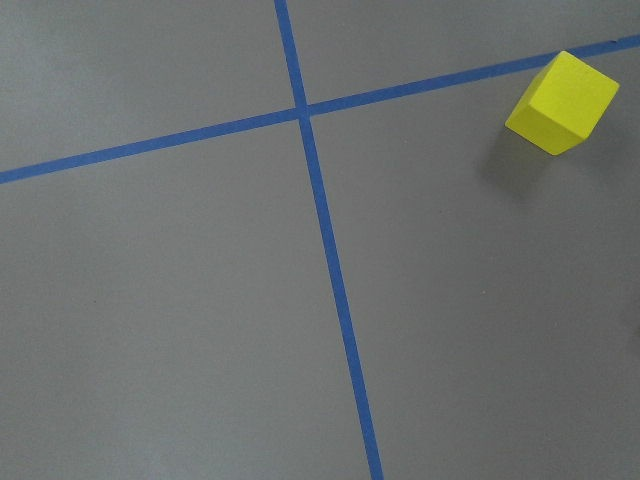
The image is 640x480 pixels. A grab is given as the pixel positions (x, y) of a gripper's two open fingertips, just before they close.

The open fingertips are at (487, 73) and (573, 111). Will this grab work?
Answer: No

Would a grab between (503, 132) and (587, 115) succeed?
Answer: No

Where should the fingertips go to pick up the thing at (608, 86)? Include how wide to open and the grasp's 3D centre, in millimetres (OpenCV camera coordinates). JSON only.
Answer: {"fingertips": [[516, 83], [594, 131]], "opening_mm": 72, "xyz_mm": [187, -107, 369]}

